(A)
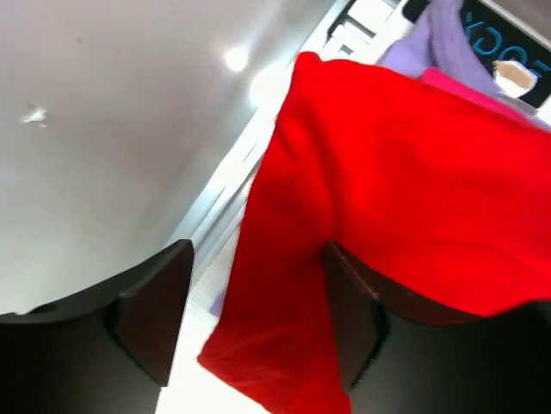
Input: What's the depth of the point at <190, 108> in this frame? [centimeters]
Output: 25.4 cm
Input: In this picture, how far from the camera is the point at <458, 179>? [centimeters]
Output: 15.1 cm
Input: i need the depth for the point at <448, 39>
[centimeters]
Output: 19.9 cm
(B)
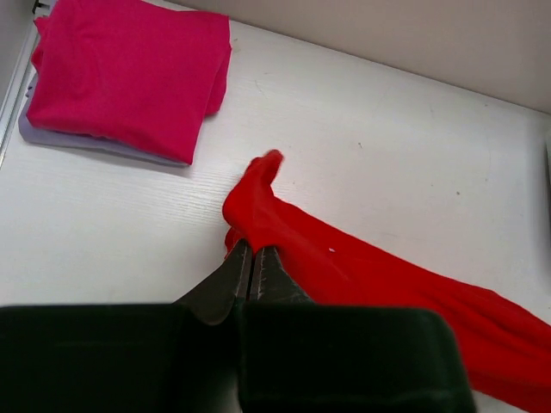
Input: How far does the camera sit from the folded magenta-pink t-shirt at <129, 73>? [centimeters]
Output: 42.1 cm
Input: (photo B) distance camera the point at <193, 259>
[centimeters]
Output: 47.0 cm
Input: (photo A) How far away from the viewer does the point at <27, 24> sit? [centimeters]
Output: 25.1 cm
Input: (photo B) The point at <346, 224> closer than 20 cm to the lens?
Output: No
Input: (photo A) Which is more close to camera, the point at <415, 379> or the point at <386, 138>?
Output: The point at <415, 379>
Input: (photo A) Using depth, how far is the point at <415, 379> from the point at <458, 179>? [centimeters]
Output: 11.7 cm
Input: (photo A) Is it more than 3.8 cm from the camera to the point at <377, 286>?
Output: Yes
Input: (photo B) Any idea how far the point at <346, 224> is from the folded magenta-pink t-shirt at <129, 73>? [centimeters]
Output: 37.4 cm
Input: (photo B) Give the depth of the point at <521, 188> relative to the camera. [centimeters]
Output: 63.4 cm
